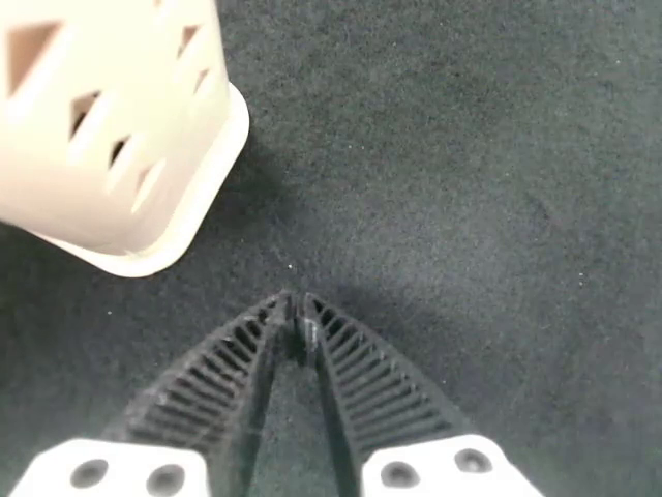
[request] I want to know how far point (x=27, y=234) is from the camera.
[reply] 14.6 centimetres
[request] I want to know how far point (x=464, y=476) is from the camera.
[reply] 7.2 centimetres
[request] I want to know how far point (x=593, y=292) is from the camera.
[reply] 15.6 centimetres
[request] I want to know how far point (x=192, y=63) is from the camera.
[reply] 11.0 centimetres
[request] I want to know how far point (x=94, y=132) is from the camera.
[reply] 8.4 centimetres
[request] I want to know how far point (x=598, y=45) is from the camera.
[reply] 17.5 centimetres
